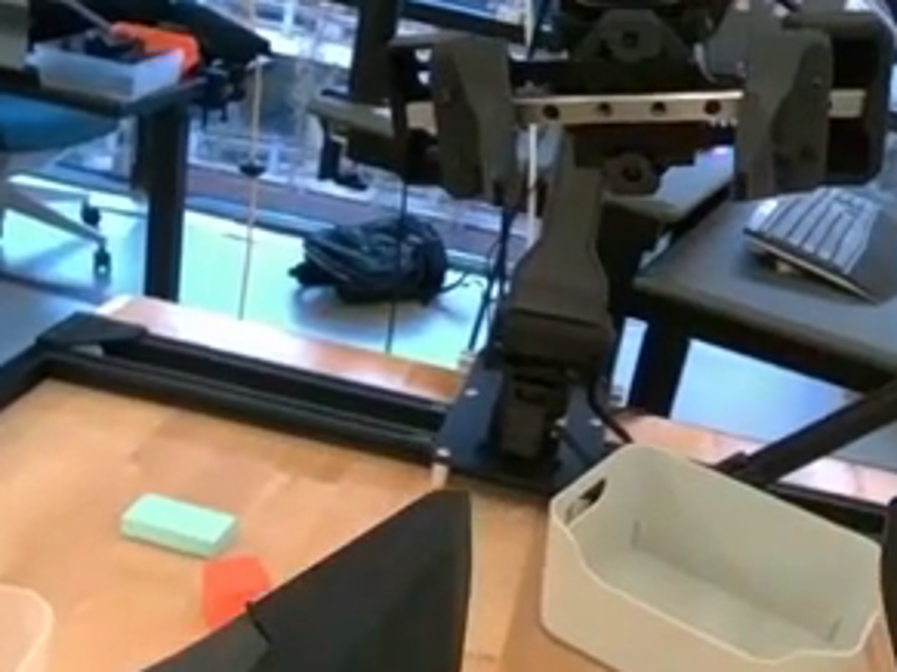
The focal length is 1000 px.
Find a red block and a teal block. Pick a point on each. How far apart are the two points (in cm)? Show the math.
Red block: pixel (232, 574), depth: about 56.5 cm
Teal block: pixel (186, 528), depth: about 62.2 cm
Offset in the image plane: about 5.2 cm
Depth offset = 62.2 - 56.5 = 5.7 cm
Distance = sqrt(offset in the image plane^2 + depth offset^2) = sqrt(5.2^2 + 5.7^2) = 7.7 cm
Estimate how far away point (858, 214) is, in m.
1.46
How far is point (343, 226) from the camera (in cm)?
320.9
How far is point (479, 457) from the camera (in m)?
0.75
